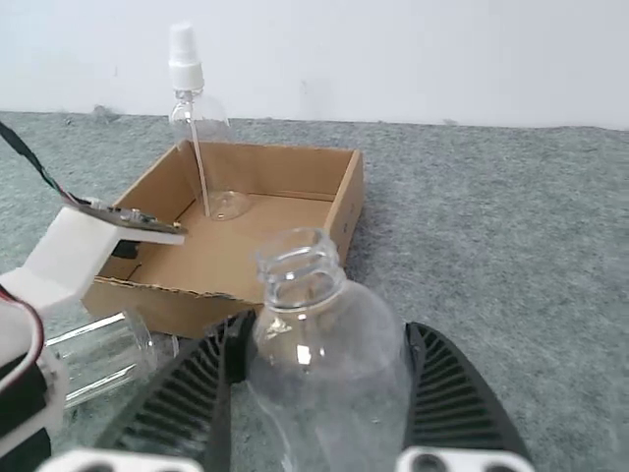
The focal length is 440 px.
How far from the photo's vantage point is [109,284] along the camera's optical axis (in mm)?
265

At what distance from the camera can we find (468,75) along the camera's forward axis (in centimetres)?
43.1

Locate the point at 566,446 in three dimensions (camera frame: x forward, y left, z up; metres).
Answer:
(0.214, -0.117, -0.102)

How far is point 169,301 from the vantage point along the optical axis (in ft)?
0.84

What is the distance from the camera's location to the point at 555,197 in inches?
14.20

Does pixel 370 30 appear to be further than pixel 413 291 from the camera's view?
Yes

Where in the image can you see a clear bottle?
[98, 354]

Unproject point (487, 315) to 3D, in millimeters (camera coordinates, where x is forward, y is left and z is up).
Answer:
(276, -102, -49)

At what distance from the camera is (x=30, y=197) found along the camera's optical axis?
432 millimetres

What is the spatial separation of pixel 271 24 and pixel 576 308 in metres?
0.36

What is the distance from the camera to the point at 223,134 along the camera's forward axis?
0.35m

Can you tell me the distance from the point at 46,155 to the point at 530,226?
49.0 cm

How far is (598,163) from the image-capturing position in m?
0.39

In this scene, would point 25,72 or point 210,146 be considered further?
point 25,72

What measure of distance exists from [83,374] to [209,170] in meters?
0.17

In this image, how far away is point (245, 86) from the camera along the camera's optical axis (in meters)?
0.49

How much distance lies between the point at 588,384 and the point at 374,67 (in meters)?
0.34
